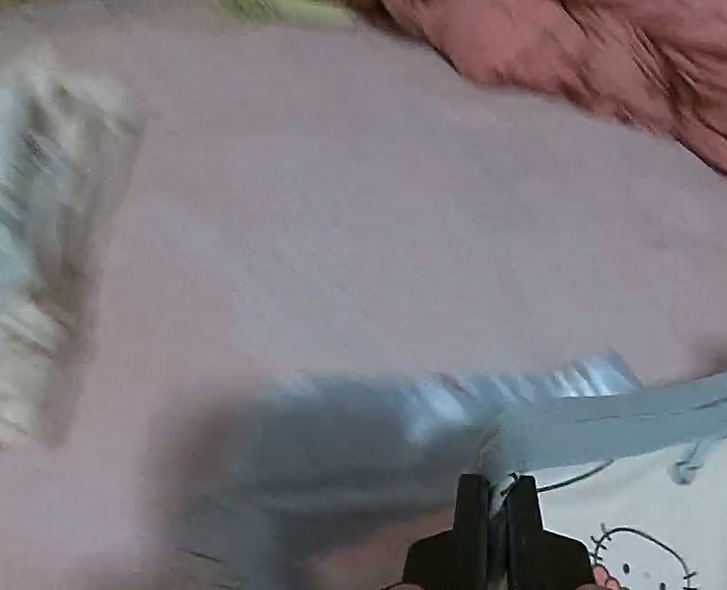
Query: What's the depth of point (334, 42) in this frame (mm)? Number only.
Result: 558
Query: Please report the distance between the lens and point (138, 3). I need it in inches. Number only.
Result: 24.2
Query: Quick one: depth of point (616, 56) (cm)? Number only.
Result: 53.6
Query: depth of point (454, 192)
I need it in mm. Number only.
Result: 343
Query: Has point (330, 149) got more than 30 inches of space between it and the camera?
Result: Nope.
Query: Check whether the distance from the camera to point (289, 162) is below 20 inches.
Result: Yep.
